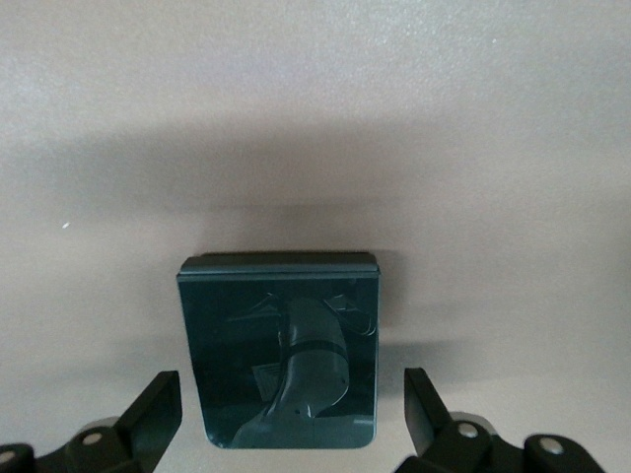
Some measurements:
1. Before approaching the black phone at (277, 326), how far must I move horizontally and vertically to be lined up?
0.1 inches left; 1.2 inches up
